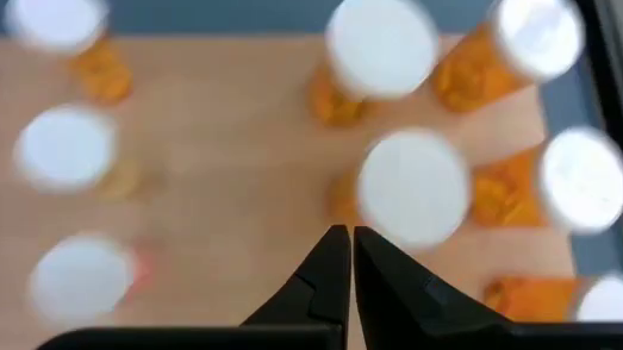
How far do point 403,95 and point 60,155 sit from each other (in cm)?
12.4

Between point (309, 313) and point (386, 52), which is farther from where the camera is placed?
point (386, 52)

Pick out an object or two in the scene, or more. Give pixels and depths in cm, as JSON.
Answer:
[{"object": "orange bottles", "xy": [413, 189], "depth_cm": 14.5}]

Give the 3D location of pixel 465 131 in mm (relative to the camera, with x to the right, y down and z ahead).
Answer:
(93, -26, 231)

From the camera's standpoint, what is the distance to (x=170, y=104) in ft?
0.650

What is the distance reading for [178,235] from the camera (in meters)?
0.188

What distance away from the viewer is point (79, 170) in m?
0.127

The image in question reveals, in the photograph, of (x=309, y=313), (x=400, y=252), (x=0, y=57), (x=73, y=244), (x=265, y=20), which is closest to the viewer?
(x=309, y=313)

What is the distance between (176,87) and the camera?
0.200m

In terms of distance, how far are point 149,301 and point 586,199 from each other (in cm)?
20.0

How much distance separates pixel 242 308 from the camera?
188 mm

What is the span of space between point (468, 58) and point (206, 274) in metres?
0.170

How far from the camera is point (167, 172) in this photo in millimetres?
192

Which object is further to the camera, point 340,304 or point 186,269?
point 186,269

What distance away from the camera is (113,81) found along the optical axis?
0.182 metres

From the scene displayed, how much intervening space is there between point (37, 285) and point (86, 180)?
0.035 m

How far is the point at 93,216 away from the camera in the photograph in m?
0.182

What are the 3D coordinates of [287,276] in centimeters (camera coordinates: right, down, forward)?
(-1.2, 5.1, 19.5)
